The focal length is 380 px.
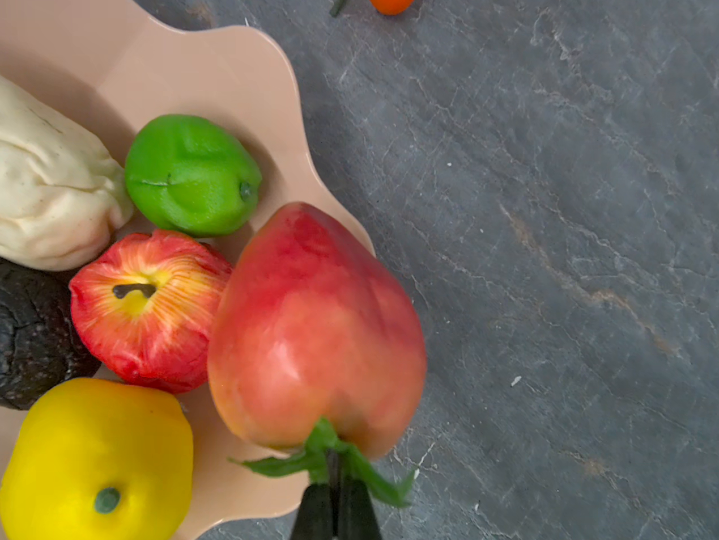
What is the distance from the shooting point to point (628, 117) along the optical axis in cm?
30.2

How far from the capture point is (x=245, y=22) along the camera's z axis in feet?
0.755

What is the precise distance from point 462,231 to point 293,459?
207 millimetres

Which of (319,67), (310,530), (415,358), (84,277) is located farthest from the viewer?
(319,67)

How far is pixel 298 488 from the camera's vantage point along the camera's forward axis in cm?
15.8

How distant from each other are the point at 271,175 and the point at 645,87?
0.296 metres

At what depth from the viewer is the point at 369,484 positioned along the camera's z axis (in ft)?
0.270

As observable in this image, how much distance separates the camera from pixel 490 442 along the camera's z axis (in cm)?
26.0

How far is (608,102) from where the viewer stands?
0.298m

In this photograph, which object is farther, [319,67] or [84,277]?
[319,67]

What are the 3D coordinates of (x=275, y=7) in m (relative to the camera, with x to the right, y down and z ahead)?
(-0.053, -0.151, 0.235)

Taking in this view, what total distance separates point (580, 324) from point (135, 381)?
28.3 centimetres

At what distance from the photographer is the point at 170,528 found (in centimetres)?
12.5

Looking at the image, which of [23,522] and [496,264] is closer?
[23,522]

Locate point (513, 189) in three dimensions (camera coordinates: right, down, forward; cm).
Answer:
(10.5, -5.2, 27.3)

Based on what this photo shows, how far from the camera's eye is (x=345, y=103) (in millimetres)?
244

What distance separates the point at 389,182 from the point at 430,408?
0.140 m
